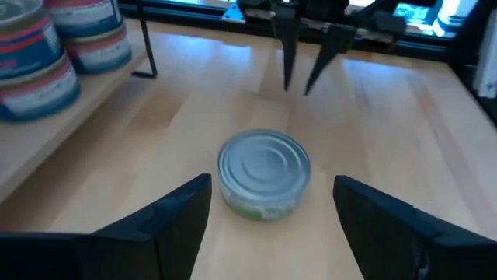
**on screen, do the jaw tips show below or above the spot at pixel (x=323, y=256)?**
above

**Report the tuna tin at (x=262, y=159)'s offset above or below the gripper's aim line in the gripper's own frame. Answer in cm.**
down: 3.6 cm

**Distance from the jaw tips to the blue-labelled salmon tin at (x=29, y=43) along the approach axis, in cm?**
11.1 cm

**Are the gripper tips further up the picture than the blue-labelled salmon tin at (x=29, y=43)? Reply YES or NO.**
NO

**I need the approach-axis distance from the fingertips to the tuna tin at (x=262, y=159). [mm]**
113 mm

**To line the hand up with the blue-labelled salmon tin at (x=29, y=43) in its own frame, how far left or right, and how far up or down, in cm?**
left: 18.2 cm and up: 6.2 cm

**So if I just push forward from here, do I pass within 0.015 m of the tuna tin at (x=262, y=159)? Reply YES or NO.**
NO

